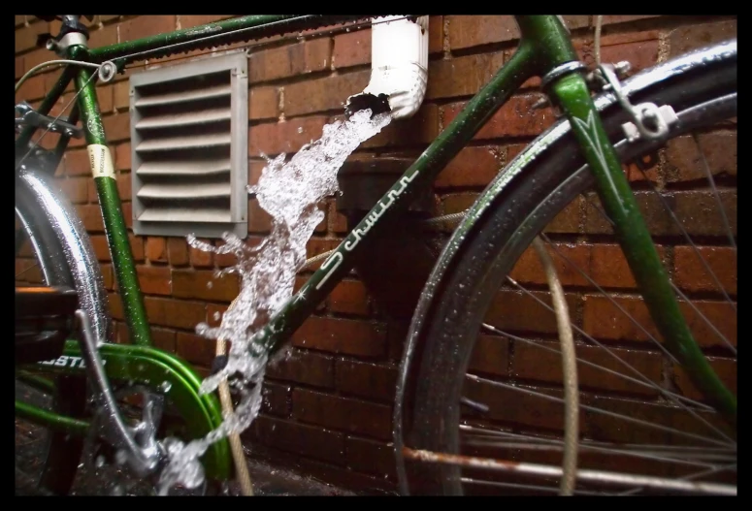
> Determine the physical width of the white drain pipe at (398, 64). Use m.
about 0.080 metres
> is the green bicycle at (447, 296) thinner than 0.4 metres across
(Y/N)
N
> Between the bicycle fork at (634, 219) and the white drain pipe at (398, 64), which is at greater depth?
the white drain pipe
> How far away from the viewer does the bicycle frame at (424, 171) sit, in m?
about 0.723 metres
